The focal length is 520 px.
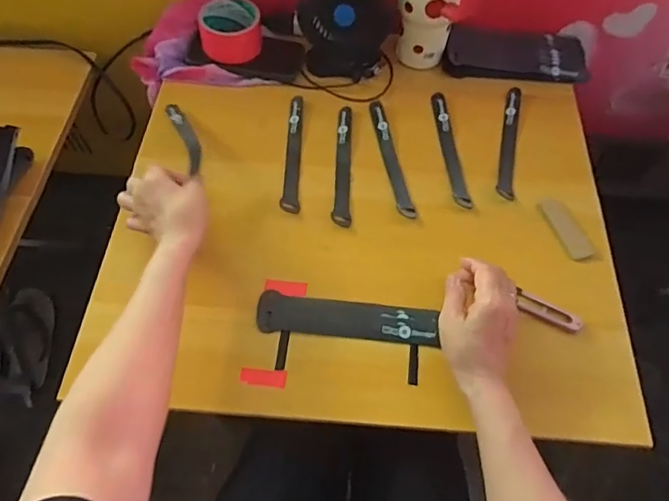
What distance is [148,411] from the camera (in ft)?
1.40

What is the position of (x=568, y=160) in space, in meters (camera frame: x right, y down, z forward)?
(0.314, -0.120, 0.697)

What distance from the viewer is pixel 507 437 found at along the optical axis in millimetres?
454

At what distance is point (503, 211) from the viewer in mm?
647

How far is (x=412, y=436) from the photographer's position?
20.62 inches

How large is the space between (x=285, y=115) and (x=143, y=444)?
477mm

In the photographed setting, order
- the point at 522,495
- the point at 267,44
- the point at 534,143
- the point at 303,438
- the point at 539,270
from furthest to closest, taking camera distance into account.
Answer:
the point at 267,44, the point at 534,143, the point at 539,270, the point at 303,438, the point at 522,495

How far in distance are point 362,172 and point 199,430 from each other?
0.60 meters

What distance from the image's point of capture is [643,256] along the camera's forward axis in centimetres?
113.6

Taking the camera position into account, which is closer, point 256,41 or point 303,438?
point 303,438

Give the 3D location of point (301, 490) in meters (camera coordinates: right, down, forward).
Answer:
(-0.034, 0.247, 0.531)

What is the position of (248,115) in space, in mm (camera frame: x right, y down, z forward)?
(-122, -190, 728)

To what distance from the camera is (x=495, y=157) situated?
0.69 meters

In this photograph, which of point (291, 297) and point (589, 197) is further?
point (589, 197)

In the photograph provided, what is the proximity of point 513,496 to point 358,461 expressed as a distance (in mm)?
160

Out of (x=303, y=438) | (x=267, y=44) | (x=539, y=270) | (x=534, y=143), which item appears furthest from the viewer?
(x=267, y=44)

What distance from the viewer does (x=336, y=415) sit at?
1.742ft

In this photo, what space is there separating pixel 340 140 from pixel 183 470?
0.67m

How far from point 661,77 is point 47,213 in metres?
1.24

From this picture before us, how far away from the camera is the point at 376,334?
56.0cm

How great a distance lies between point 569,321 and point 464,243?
143 millimetres

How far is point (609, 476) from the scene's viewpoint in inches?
34.17

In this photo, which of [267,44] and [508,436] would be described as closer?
[508,436]
